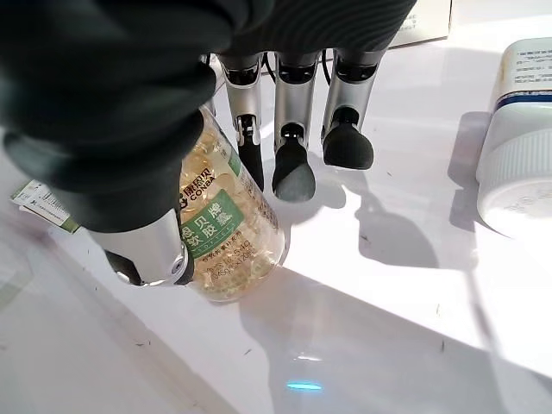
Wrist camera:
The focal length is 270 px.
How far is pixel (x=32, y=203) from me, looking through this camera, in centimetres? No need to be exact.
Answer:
20 centimetres
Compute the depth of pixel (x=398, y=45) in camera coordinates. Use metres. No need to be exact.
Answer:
0.19 metres
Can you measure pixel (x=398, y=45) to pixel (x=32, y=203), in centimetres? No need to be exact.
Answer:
29 centimetres
